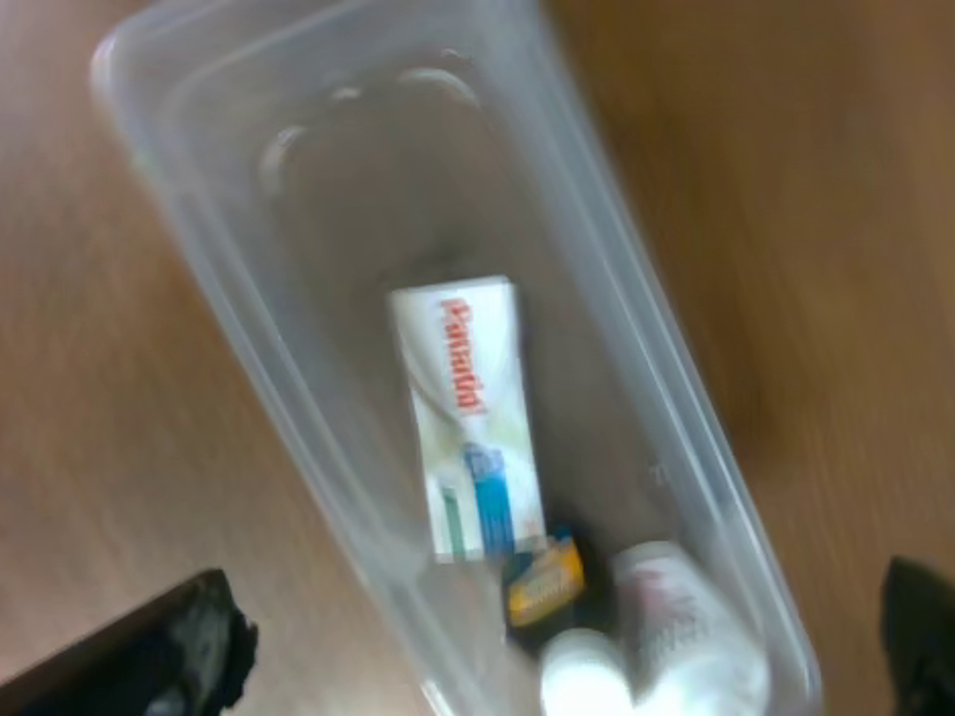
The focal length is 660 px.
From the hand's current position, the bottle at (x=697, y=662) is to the right.
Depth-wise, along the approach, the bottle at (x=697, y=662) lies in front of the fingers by 10 cm.
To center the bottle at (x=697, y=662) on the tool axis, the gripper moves 6 cm right and 12 cm down.
